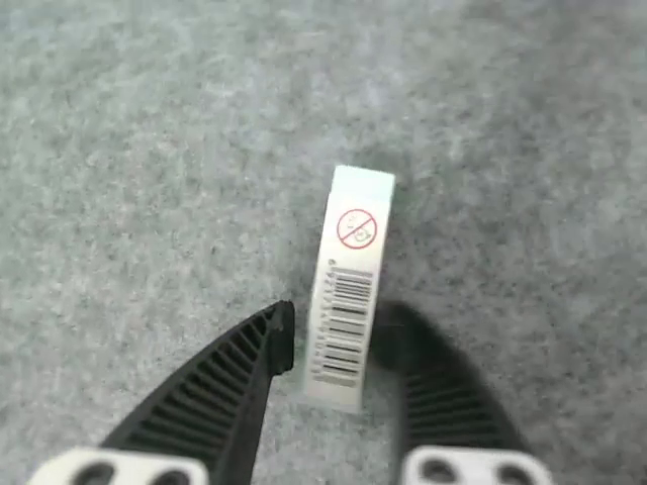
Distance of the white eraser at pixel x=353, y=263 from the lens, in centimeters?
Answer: 10.9 cm
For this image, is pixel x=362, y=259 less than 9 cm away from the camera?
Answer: no
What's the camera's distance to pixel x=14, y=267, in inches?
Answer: 5.5 in
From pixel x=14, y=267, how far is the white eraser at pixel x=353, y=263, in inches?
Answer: 4.2 in
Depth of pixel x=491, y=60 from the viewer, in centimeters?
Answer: 12.4 cm
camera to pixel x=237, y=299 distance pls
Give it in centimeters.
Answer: 12.9 cm
